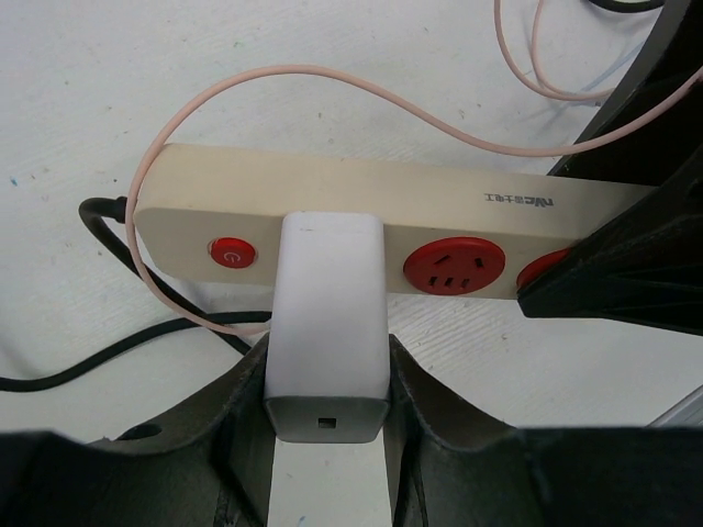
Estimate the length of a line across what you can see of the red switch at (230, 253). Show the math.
Real size ≈ 1.6 cm
Endpoints: (209, 253), (256, 253)
Apparent size = 256 − 209 = 47 px
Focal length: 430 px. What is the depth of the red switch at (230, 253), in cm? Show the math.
Distance from the camera = focal length × real size / apparent size = 430 × 1.6 / 47 = 14.6 cm
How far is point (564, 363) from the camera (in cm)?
30.8
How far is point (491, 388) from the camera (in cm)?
29.7
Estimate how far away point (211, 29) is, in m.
0.276
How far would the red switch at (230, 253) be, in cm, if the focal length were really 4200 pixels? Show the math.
Distance from the camera = focal length × real size / apparent size = 4200 × 1.6 / 47 = 143.0 cm
